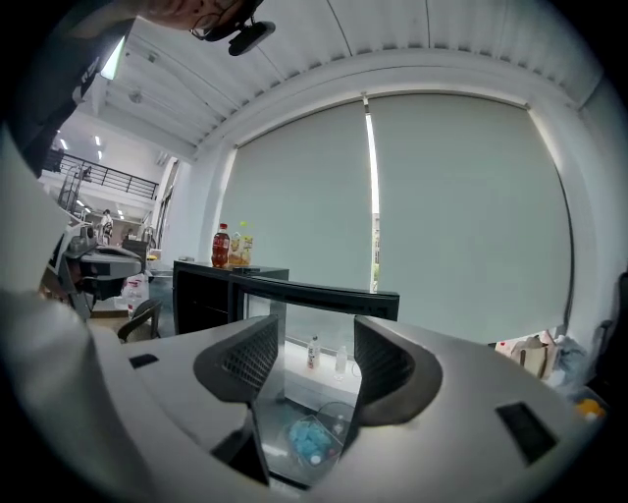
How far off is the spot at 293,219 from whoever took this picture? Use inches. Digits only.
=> 45.7
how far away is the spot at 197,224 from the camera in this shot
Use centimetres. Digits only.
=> 153.4
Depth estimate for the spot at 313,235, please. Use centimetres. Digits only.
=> 107.3
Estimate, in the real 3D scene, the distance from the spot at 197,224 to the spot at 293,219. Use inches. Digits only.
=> 52.9
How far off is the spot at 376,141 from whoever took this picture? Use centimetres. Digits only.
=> 93.6
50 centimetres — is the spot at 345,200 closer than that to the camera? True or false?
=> False.
